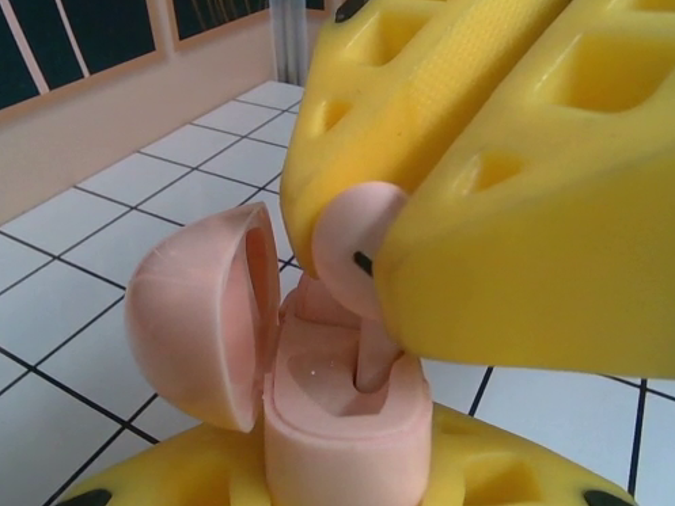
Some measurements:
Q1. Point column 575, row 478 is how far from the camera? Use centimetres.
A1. 7 centimetres

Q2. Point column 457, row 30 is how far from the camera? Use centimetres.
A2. 7 centimetres

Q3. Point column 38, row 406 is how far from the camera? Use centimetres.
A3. 37 centimetres

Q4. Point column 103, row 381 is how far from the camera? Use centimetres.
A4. 39 centimetres

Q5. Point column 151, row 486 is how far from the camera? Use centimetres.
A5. 6 centimetres

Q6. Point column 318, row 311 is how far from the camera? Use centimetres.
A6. 8 centimetres

